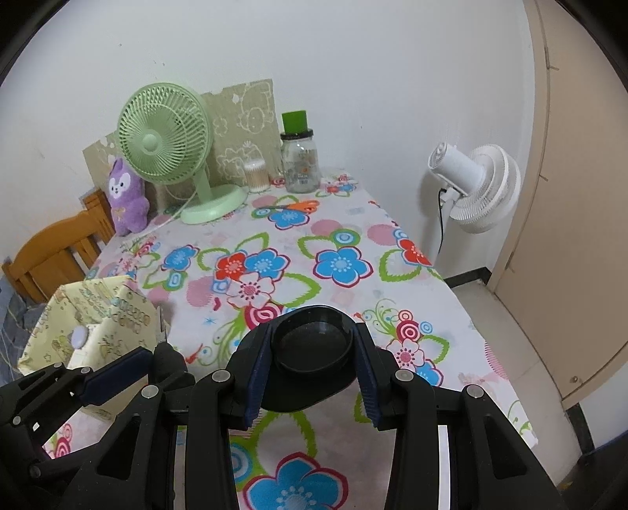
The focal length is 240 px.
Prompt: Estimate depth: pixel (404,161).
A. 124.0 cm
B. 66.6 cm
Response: B

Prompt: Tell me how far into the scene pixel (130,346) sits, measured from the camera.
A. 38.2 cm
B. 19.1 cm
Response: B

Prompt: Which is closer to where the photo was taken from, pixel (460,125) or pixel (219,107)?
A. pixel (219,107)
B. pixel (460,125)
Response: A

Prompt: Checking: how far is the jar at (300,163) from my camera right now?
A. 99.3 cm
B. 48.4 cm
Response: B

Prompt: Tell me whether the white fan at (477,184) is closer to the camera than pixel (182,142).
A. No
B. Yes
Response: A

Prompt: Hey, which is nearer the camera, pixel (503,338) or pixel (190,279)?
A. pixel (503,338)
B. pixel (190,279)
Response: B

